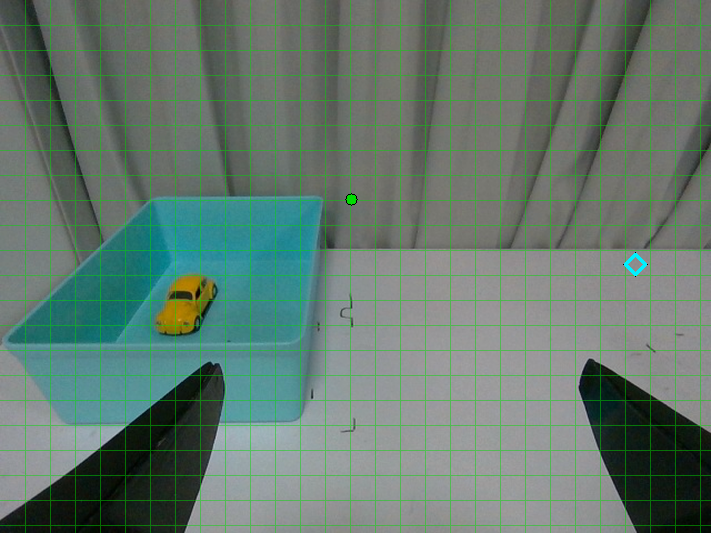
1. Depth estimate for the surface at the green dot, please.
around 24.2 inches
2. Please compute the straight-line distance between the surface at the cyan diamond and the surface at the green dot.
around 18.3 inches
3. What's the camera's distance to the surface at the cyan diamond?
around 27.4 inches
